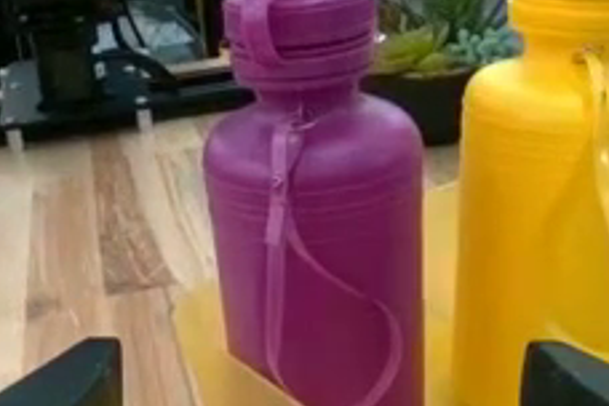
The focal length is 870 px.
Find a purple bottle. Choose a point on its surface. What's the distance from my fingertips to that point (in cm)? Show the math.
Where the fingertips would meet: at (325, 378), depth ≈ 10.9 cm
Purple bottle: at (313, 156), depth ≈ 26.0 cm
Forward = object depth − fingertip depth = 26.0 − 10.9 = 15.1 cm
Right of the fingertips ≈ 1.1 cm
Down from the fingertips ≈ -4.1 cm
Distance = √(forward² + right² + down²) = √(15.1² + 1.1² + (-4.1)²) = 15.7 cm
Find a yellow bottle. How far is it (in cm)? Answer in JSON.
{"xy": [570, 132], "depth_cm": 28.1}
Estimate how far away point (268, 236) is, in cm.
26.6
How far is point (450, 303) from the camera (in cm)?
41.9
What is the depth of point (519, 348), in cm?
31.8
